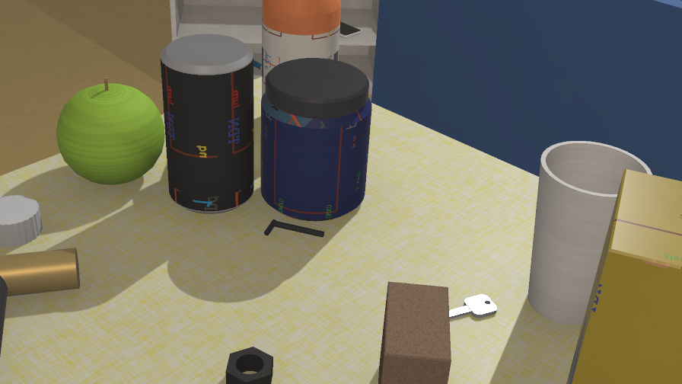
pixel x=278, y=69 compared to the box at x=415, y=335, nearer - the box at x=415, y=335
pixel x=157, y=136 to the box at x=415, y=335 dist - 30.0 cm
camera range to the jar at x=314, y=138 - 59.8 cm
spatial distance the jar at x=314, y=138 to the can at x=208, y=122 - 7.6 cm
camera depth of the hex key at x=292, y=228 - 62.9 cm
distance camera to pixel x=207, y=113 - 59.4 cm
deeper object, pixel x=355, y=184 vs pixel x=74, y=281 - pixel x=355, y=184
